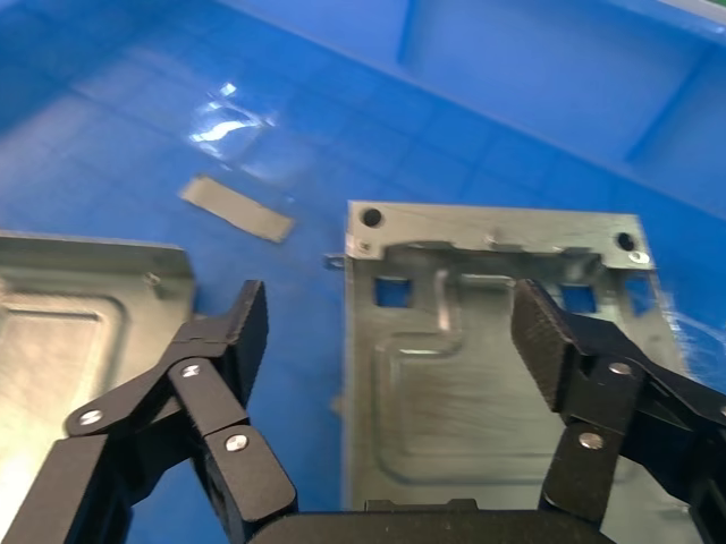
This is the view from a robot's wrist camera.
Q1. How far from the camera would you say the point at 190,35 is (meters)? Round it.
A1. Judging by eye, the point at 190,35 is 0.24m from the camera.

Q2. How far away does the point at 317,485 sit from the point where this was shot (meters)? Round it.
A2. The depth of the point at 317,485 is 0.15m.

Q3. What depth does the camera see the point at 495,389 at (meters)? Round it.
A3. From the lens, the point at 495,389 is about 0.16m away.

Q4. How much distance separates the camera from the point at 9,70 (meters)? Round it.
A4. The scene depth at the point at 9,70 is 0.22m.

